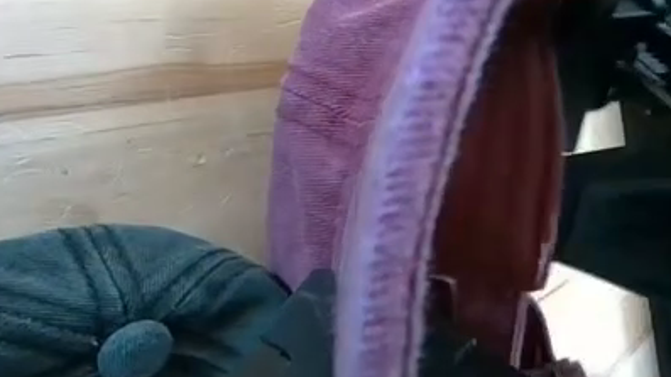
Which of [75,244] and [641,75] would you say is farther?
[641,75]

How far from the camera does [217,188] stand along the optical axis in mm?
180

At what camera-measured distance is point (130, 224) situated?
0.159m

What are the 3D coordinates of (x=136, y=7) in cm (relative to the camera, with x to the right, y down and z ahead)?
(-6.1, -5.5, 16.4)

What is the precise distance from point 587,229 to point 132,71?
0.436 feet

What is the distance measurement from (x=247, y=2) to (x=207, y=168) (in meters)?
0.062

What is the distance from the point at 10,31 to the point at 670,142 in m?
0.167

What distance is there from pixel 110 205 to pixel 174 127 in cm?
3.2

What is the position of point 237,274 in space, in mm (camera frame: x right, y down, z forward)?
(-27, 24, 150)

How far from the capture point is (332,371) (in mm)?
66

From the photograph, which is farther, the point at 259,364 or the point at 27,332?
the point at 27,332

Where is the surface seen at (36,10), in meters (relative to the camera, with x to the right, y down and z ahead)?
(-0.082, -0.048, 0.145)

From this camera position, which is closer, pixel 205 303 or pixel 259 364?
pixel 259 364

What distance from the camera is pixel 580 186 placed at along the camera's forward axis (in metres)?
0.131

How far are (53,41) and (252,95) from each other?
6.7 centimetres

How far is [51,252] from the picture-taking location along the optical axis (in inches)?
5.16

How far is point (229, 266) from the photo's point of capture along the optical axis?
0.494ft

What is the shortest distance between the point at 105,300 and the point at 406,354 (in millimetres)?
93

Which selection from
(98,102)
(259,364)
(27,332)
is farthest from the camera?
(98,102)

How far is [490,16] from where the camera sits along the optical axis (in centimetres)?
7.0

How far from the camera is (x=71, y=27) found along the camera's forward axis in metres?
0.151

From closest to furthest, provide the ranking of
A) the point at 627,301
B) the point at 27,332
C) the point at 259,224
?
the point at 27,332 → the point at 259,224 → the point at 627,301

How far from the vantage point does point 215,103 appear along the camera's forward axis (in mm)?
181
